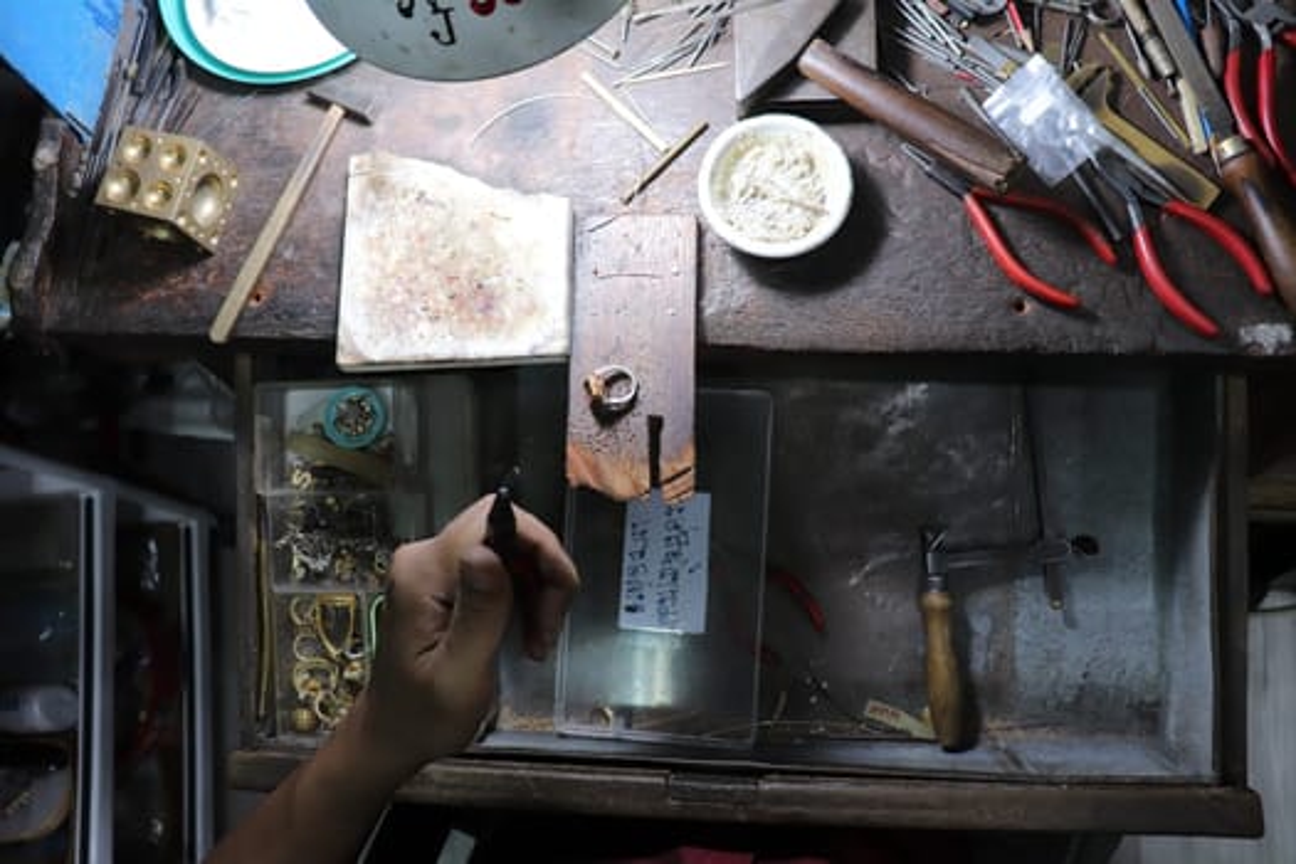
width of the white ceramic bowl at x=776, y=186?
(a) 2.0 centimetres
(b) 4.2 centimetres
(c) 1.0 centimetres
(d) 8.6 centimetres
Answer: d
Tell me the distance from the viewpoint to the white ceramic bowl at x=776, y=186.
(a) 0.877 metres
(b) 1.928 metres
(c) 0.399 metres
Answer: a
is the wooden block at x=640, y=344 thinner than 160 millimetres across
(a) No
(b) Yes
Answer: b
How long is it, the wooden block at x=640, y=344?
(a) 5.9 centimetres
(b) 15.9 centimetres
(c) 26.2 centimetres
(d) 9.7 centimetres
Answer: b
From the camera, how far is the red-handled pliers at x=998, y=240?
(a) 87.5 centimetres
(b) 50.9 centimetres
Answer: a
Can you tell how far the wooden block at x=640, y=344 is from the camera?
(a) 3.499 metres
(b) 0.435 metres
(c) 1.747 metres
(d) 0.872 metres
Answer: d
